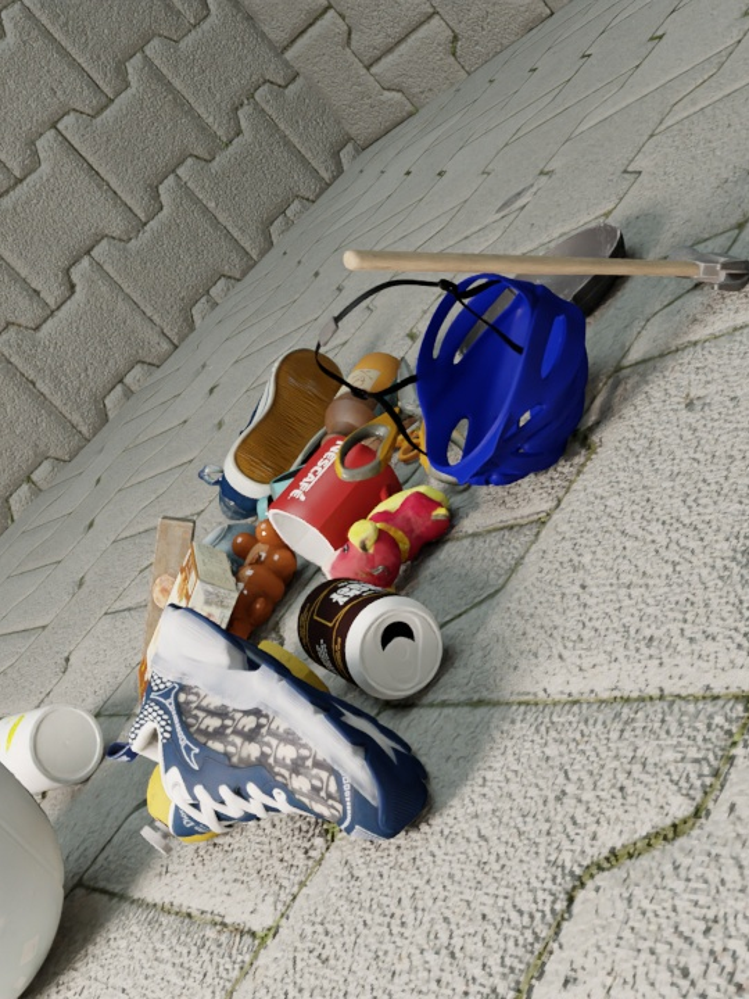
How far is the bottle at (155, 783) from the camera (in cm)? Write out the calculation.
Edges: (295, 654), (152, 843)
Real size ≈ 17.5 cm
Apparent size = sqrt((295 - 152)^2 + (843 - 654)^2) = 237 px
Focal length ≈ 1270 px
Distance = focal length * real size / apparent size = 1270 * 17.5 / 237 = 93.8 cm
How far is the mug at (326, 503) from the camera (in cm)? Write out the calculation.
Edges: (393, 429), (284, 542)
Real size ≈ 14.4 cm
Apparent size = sqrt((393 - 284)^2 + (542 - 429)^2) = 157 px
Distance = focal length * real size / apparent size = 1270 * 14.4 / 157 = 116.5 cm
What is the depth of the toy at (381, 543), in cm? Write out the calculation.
Edges: (437, 488), (351, 579)
Real size ≈ 10.4 cm
Apparent size = sqrt((437 - 351)^2 + (579 - 488)^2) = 125 px
Distance = focal length * real size / apparent size = 1270 * 10.4 / 125 = 105.7 cm
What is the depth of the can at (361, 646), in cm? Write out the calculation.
Edges: (305, 597), (437, 674)
Real size ≈ 11.0 cm
Apparent size = sqrt((437 - 305)^2 + (674 - 597)^2) = 153 px
Distance = focal length * real size / apparent size = 1270 * 11.0 / 153 = 91.3 cm
